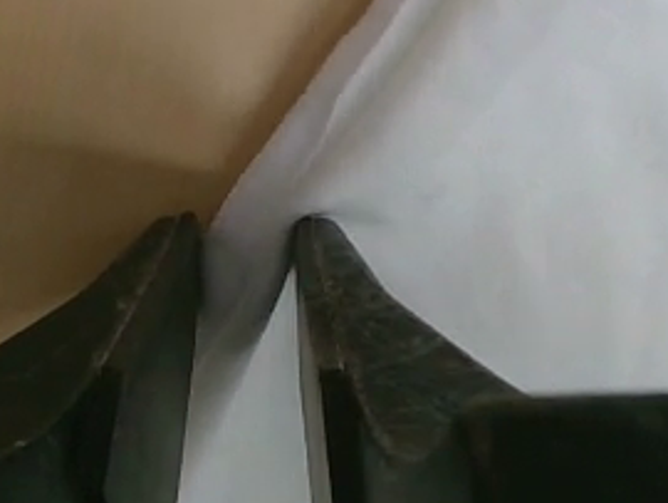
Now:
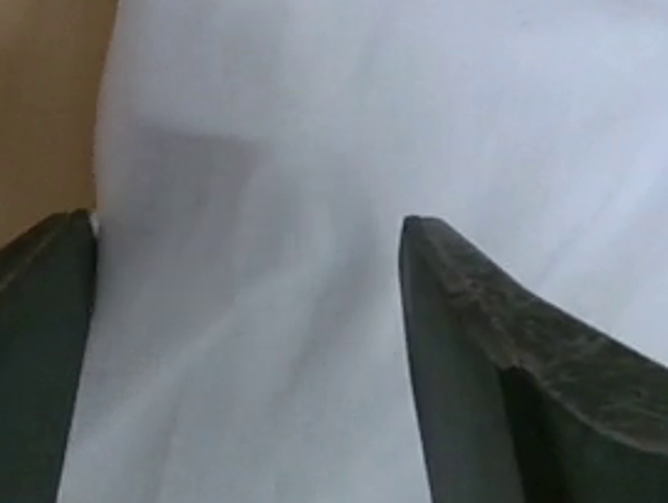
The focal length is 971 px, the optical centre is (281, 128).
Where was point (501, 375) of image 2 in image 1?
on the gripper
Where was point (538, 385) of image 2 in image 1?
on the gripper
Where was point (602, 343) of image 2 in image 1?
on the gripper
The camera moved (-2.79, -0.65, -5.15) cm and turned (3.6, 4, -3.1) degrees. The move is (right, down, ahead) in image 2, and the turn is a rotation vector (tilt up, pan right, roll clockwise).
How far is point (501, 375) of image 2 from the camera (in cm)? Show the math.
Same point in image 1: it moves with the camera, so can't triangulate
Depth: about 8.6 cm
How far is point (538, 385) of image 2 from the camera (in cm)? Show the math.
Same point in image 1: it moves with the camera, so can't triangulate
Depth: about 8.1 cm
